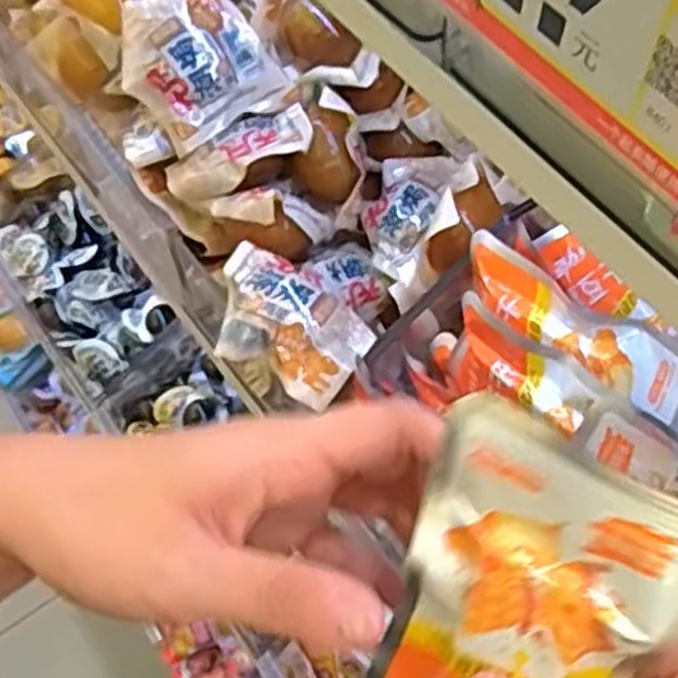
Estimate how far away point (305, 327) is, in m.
0.356
